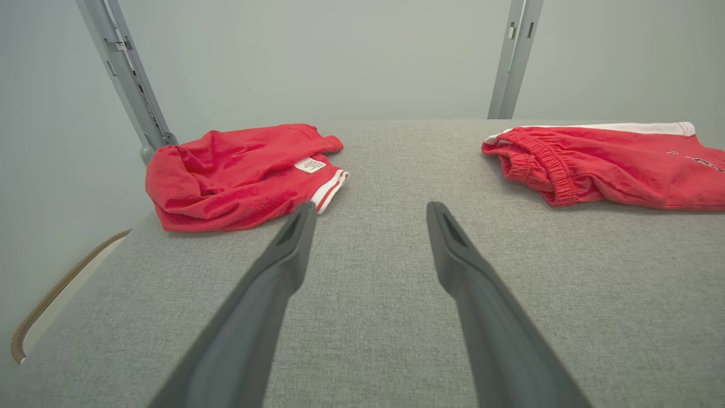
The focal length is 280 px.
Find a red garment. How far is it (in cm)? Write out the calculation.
Pixel: (227, 183)
Edge pixels: (146, 186), (342, 171)
Size in the image = √((342 - 146)² + (186 - 171)²) = 197 px
Actual size ≈ 19.4 cm
Distance = focal length × actual size / size in the image = 280 × 19.4 / 197 = 27.6 cm
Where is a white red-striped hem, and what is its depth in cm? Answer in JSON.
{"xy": [323, 196], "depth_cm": 27.5}
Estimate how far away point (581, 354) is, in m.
0.177
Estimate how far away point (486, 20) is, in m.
0.665
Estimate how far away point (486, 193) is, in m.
0.296
